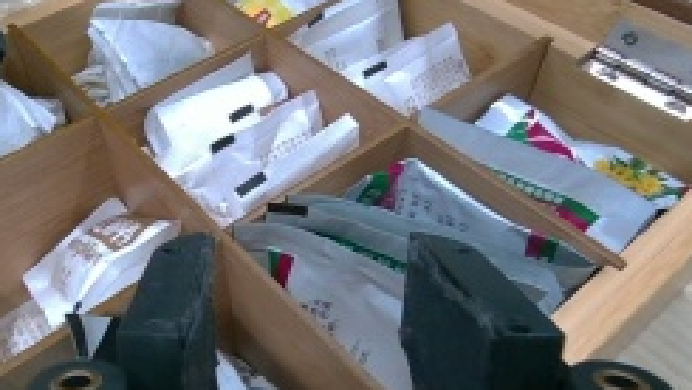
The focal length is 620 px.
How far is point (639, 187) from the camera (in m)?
0.186
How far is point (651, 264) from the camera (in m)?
0.150
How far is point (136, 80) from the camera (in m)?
0.211
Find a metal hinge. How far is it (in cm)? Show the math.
Location: (667, 74)
Edge pixels: (641, 96), (669, 41)
Size in the image = √((669 − 641)² + (96 − 41)²) = 62 px
Real size ≈ 2.0 cm
Distance = focal length × real size ÷ size in the image = 620 × 2.0 ÷ 62 = 20.0 cm
